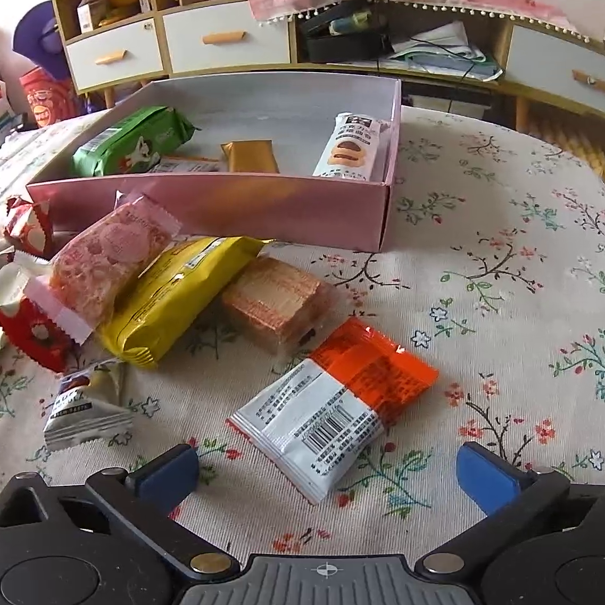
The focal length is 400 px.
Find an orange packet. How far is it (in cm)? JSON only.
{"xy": [311, 422], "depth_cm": 14.8}
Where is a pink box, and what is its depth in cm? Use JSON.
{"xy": [290, 109], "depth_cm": 32.4}
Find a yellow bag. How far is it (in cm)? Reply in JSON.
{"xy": [157, 309], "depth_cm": 15.4}
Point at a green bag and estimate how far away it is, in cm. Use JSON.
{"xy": [134, 146], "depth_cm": 23.7}
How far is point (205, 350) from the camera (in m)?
0.18
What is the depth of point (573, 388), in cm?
16.4
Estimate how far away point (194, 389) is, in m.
0.17
